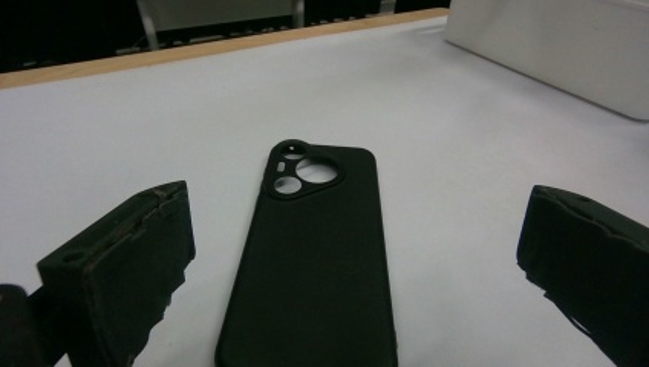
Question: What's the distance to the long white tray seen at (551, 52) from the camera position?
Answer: 359 mm, roughly.

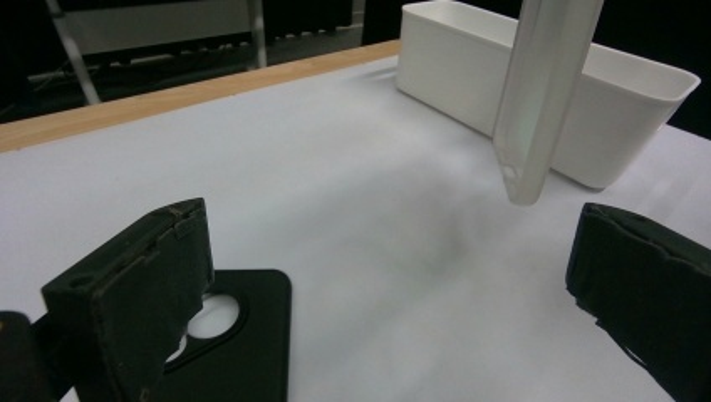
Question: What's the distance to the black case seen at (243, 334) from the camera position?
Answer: 192 mm, roughly.

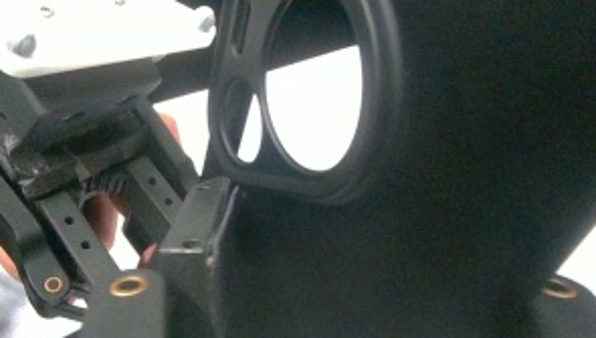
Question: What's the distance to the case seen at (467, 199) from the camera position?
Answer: 60 mm, roughly.

